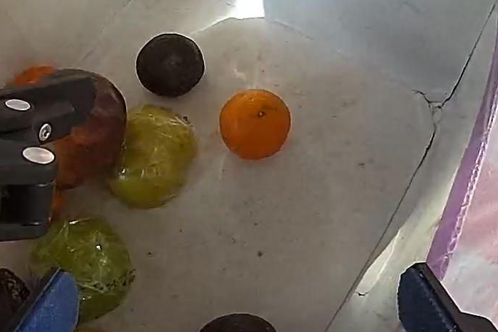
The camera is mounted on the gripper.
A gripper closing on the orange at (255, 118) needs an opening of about 4 cm.
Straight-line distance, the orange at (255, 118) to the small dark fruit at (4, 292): 17 cm.
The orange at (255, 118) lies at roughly 24 cm from the camera.
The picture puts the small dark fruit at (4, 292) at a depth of 22 cm.
